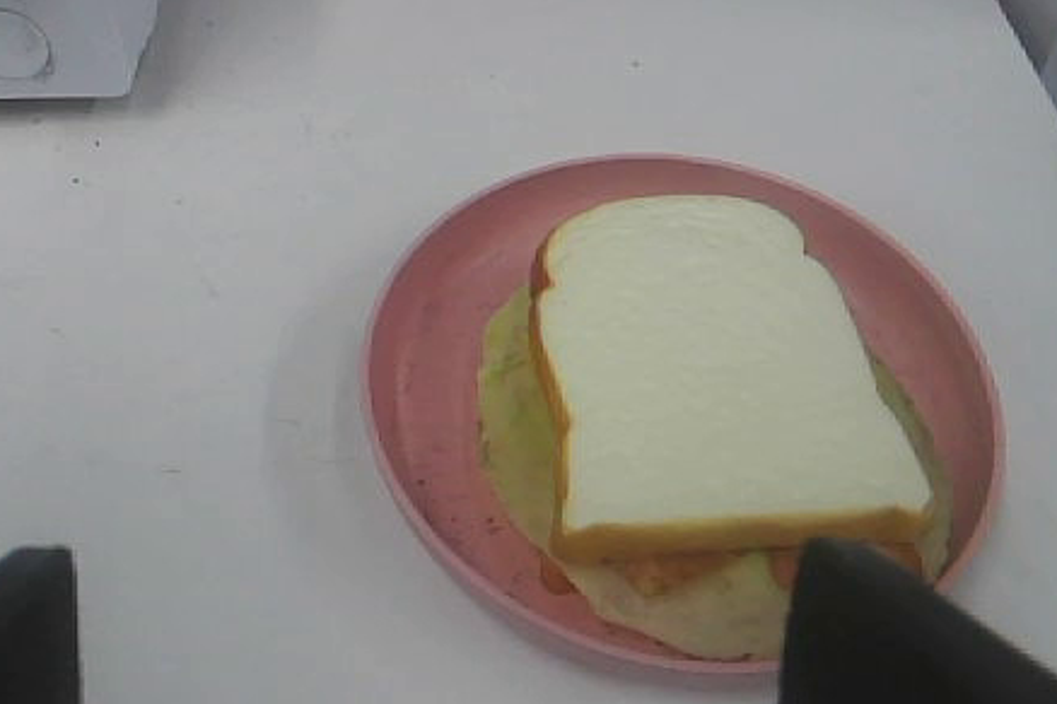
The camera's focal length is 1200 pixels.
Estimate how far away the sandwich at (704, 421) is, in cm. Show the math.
Physical size ≈ 12.4 cm
Edges: (513, 517), (862, 342)
Apparent size = √((862 − 513)² + (517 − 342)²) = 390 px
Distance from the camera = focal length × physical size ÷ apparent size = 1200 × 12.4 ÷ 390 = 38.2 cm
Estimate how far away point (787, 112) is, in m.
0.530
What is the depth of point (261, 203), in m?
0.498
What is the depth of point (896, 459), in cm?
35.7
